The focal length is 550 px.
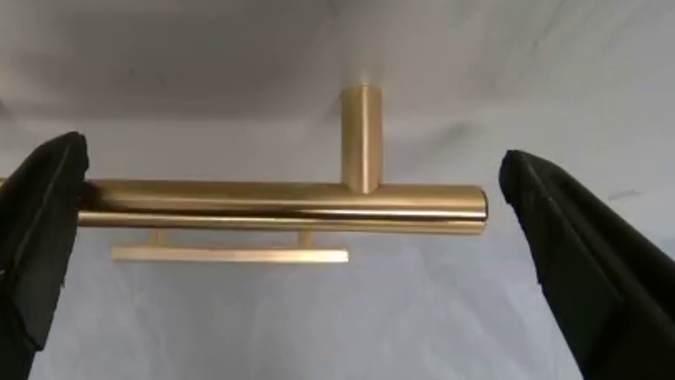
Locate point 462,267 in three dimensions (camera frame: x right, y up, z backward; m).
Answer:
(0.121, -0.077, -0.564)

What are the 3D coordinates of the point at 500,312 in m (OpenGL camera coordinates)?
(0.158, -0.121, -0.565)

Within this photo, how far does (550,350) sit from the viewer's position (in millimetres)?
566

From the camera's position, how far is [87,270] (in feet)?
1.704

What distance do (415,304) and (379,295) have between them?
37 mm

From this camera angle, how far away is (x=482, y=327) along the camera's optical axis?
56.1 centimetres

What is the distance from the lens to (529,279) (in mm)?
570

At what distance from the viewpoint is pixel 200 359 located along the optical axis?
527mm

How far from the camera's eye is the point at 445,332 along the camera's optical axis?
556 millimetres

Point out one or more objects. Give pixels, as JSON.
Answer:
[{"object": "handle bar", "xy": [229, 199]}]

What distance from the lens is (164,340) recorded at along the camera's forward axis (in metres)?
0.524

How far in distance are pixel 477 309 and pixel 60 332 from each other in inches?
16.32

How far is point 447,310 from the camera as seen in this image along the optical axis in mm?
559

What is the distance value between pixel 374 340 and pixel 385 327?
17 mm

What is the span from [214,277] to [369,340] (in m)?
0.165
